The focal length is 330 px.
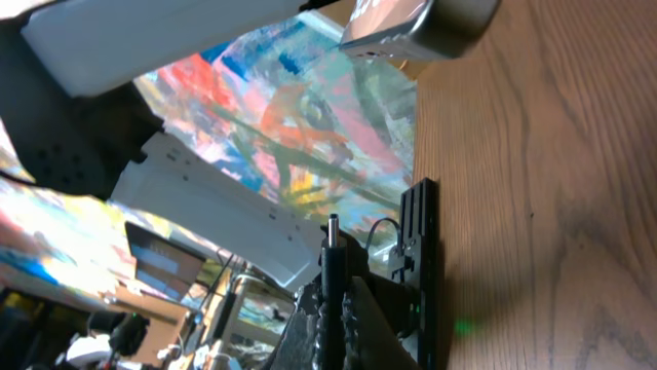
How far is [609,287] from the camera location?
24.7 centimetres

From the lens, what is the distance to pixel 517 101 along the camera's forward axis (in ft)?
1.398

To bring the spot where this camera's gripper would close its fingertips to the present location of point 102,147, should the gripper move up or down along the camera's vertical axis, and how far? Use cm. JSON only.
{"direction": "up", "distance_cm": 6.1}

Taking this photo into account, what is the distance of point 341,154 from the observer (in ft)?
3.417

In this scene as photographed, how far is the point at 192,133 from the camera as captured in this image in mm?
1128

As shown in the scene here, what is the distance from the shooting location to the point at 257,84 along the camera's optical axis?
91.1 centimetres

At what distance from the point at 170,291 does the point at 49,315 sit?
2.281 meters

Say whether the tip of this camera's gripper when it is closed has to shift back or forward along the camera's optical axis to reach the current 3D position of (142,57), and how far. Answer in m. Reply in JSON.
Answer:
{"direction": "forward", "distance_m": 0.122}

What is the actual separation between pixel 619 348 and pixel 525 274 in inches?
3.56

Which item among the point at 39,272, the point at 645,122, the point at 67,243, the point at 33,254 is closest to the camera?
the point at 645,122

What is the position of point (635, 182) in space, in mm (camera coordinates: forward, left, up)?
(262, -247, 1)

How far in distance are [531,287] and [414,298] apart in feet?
0.426

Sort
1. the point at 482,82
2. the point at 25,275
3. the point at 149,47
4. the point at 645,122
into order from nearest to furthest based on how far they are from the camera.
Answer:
the point at 149,47, the point at 645,122, the point at 482,82, the point at 25,275

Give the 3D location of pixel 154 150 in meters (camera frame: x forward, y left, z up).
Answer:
(0.271, 0.140, 0.027)

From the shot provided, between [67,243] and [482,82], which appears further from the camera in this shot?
[67,243]

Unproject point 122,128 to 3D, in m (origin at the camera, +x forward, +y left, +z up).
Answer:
(0.260, 0.159, 0.043)

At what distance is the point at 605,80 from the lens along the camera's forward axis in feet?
1.067

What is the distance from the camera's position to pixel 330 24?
71.4cm

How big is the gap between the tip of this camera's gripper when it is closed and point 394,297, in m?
0.311

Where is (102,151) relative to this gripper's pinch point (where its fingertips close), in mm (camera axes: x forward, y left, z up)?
(146, 162, 58)

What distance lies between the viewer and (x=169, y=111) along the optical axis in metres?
1.078

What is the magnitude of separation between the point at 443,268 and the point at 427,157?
216 millimetres

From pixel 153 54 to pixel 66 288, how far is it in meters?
3.567

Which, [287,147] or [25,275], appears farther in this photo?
[25,275]

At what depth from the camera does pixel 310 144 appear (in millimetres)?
1041

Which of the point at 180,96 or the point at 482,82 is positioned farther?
the point at 180,96

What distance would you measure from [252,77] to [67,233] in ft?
6.082
